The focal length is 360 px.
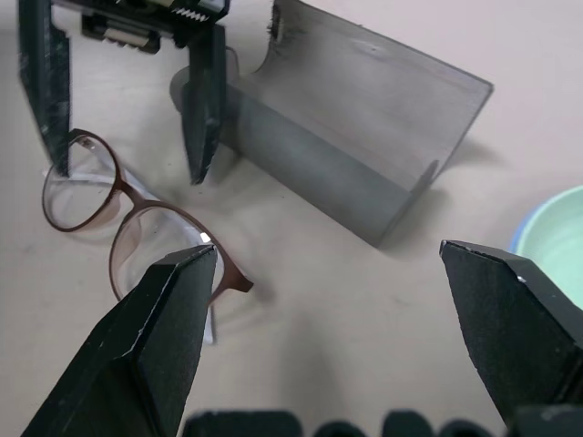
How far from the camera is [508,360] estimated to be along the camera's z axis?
0.055 metres

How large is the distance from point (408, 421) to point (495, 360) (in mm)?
18

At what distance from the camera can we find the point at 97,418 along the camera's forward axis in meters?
0.040

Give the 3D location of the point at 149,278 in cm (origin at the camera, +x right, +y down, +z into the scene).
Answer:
(-2.1, 0.9, 5.5)

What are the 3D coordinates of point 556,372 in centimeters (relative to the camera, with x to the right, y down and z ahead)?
(3.5, 2.0, 4.6)

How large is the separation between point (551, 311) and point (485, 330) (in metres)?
0.016

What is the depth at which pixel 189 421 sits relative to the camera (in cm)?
5.2

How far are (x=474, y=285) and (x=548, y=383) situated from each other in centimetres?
2.0

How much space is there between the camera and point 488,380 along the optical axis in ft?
0.198

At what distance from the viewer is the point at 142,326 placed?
0.046 metres

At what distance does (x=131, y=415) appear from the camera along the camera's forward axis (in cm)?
4.5

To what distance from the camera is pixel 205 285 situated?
6.8 centimetres

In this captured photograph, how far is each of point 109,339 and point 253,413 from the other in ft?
0.089

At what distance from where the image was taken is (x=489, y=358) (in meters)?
0.060

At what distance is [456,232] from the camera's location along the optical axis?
0.429 ft

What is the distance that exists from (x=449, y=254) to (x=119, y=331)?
0.063 m

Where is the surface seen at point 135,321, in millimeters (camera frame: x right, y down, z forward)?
(-20, 14, 47)

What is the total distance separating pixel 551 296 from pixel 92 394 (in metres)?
0.060
